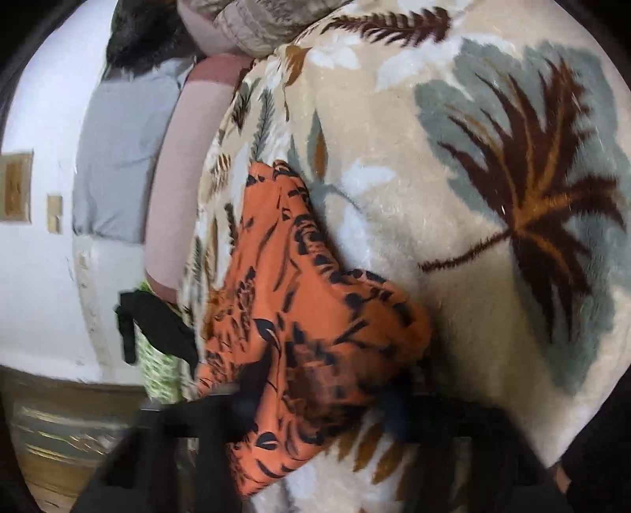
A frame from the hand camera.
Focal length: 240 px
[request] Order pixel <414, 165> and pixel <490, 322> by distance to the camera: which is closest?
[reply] pixel <490, 322>
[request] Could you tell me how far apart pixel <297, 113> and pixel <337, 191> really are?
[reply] 0.115 meters
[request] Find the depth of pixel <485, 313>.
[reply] 0.082 meters
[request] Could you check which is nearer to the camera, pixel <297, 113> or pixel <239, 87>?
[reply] pixel <297, 113>
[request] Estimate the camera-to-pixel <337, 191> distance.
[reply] 0.165 meters
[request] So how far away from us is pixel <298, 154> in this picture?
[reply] 0.215 meters
